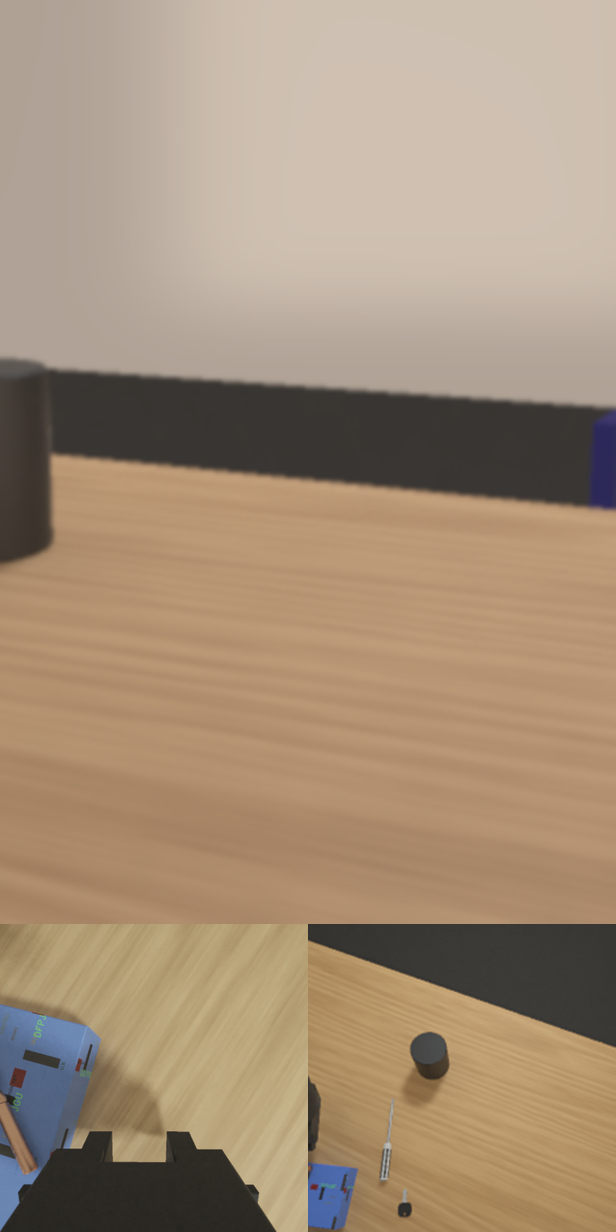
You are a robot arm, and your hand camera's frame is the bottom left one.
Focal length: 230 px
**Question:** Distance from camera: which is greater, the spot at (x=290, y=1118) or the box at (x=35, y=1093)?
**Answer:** The spot at (x=290, y=1118)

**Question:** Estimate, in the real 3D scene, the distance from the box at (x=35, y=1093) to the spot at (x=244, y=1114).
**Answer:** Approximately 5.6 inches

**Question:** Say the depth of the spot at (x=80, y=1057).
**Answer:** Approximately 5.7 inches

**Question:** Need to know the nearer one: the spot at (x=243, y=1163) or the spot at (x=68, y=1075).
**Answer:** The spot at (x=68, y=1075)

